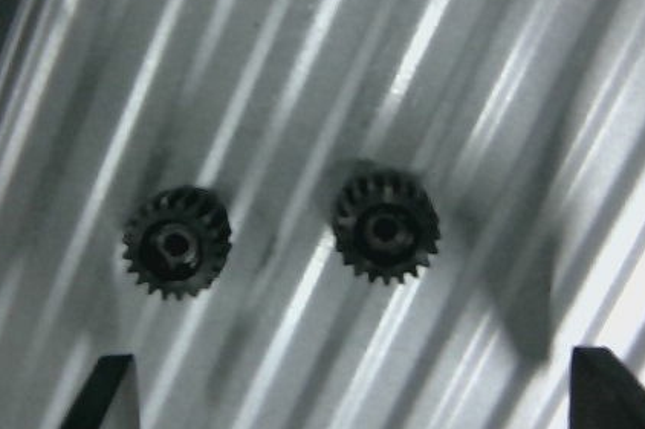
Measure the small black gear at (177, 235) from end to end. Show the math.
Physical size: about 2.3 cm
Edges: (177, 188), (177, 298)
Apparent size = 298 - 188 = 110 px
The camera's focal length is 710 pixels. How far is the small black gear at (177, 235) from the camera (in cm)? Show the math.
Depth = focal length * physical size / apparent size = 710 * 2.3 / 110 = 14.8 cm
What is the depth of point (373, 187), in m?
0.146
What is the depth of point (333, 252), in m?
0.156
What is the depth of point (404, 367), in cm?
15.9
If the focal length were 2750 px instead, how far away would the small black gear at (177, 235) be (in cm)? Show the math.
Depth = focal length * physical size / apparent size = 2750 * 2.3 / 110 = 57.5 cm
